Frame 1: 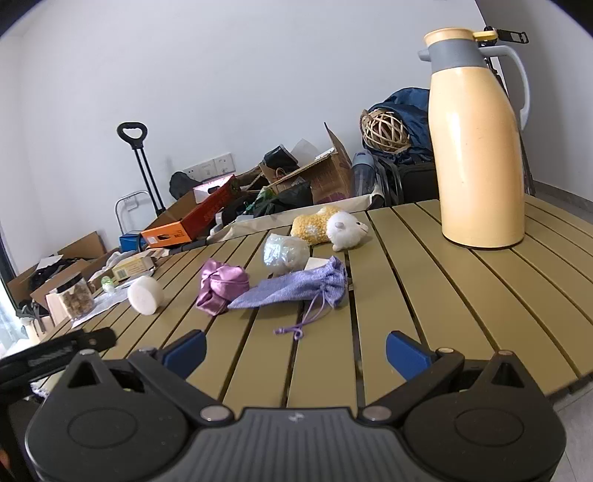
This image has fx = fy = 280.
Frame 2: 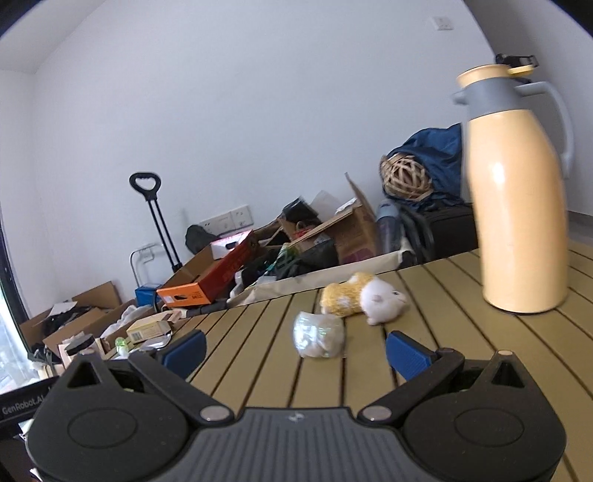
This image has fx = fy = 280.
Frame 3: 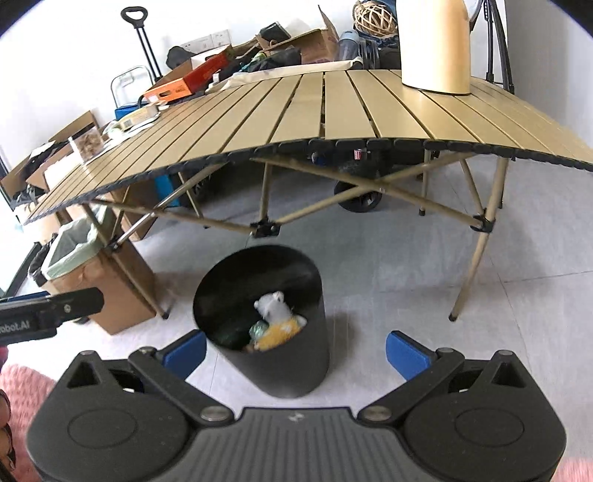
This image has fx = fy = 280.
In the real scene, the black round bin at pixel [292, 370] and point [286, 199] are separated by seventy-nine centimetres, point to point.
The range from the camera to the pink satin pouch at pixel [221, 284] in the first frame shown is thirty-five centimetres.
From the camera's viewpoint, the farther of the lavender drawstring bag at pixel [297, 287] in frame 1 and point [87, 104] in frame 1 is point [87, 104] in frame 1.
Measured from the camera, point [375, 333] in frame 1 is twenty-five centimetres away.
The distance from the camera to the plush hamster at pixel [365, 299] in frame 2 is forty-one centimetres.
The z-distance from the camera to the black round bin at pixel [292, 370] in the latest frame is forty-five centimetres.
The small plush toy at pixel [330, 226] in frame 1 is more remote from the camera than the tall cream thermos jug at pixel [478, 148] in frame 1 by eighteen centimetres.
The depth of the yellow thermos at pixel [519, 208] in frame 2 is twenty-four centimetres.
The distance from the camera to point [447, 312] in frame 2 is thirty-five centimetres.
